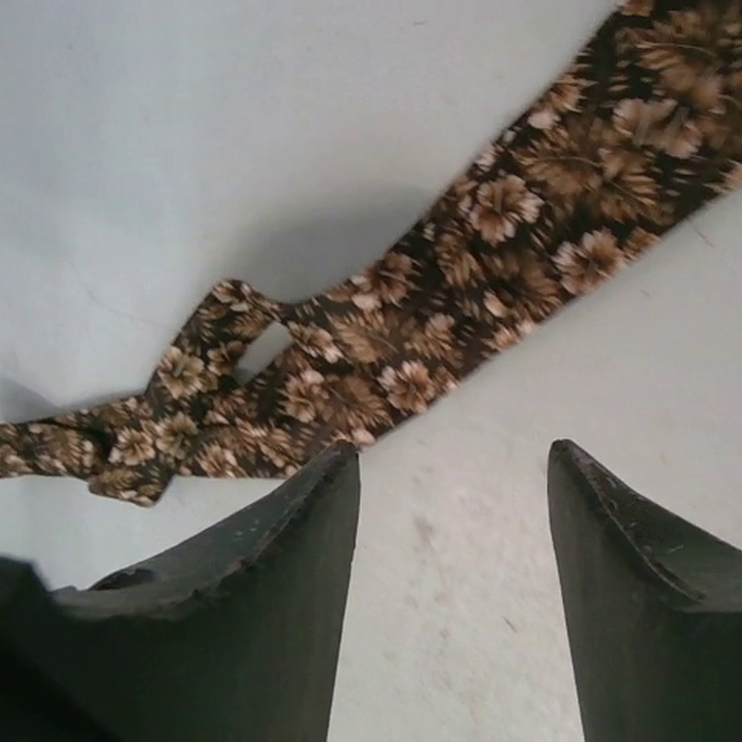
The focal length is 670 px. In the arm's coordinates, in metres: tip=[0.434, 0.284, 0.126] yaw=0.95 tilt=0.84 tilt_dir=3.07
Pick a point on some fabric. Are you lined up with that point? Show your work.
Fabric: pixel (705, 81)
Going straight down, the gripper lands at: (608, 366)
Offset right in the image ~ 0.031 m
Offset up in the image ~ 0.093 m
Image right, in the arm's axes = (cos(yaw), sin(yaw)) = (cos(0.95), sin(0.95)) = (0.582, 0.813)
Image up, in the arm's axes = (-sin(yaw), cos(yaw)) = (-0.813, 0.582)
Move = offset right * image right + offset up * image up = 0.031 * (0.582, 0.813) + 0.093 * (-0.813, 0.582) = (-0.058, 0.079) m
Goal = tip + move = (0.434, 0.284) + (-0.058, 0.079) = (0.376, 0.363) m
Distance to move = sqrt((-0.058)**2 + 0.079**2) = 0.098 m
Lined up (within 0.02 m)? 0.098 >= 0.02, so no
